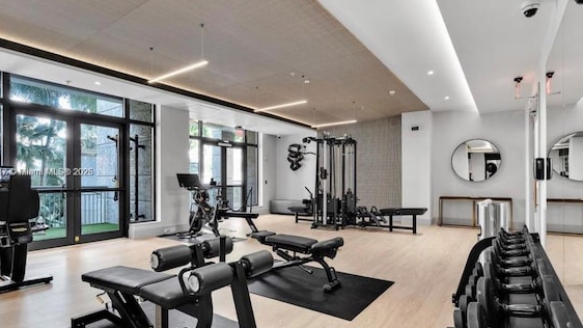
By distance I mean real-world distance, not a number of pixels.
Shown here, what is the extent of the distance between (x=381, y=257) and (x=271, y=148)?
22.9 ft

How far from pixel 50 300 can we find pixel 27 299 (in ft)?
0.86

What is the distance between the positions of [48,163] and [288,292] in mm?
4822

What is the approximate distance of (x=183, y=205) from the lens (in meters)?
7.16

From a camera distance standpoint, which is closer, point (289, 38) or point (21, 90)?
point (289, 38)

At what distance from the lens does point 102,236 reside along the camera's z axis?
6.01m

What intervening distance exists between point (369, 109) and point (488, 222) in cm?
438

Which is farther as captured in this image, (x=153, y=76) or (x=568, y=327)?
(x=153, y=76)

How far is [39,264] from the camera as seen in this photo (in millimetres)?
4381

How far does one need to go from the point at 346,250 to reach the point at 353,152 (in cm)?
452

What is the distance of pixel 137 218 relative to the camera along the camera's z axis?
6686 mm

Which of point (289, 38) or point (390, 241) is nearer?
point (289, 38)

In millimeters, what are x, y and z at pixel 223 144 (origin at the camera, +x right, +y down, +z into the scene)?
(-1704, -473, 7981)

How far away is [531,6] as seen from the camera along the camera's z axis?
3.08 m

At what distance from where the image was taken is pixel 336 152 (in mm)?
9667

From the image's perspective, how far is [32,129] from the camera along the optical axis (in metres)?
5.30

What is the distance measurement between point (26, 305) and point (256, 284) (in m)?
2.20

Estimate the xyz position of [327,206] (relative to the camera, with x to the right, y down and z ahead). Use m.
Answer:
(0.88, 1.04, 7.75)

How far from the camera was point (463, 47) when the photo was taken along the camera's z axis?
410 cm

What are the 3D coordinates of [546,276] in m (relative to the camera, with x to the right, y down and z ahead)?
(1.13, 0.50, 1.38)

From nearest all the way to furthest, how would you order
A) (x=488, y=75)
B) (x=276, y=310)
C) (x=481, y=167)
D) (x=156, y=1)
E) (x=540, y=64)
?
(x=276, y=310) → (x=156, y=1) → (x=540, y=64) → (x=488, y=75) → (x=481, y=167)

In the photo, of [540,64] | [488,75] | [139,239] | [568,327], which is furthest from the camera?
[139,239]

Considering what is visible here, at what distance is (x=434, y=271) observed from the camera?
4035mm
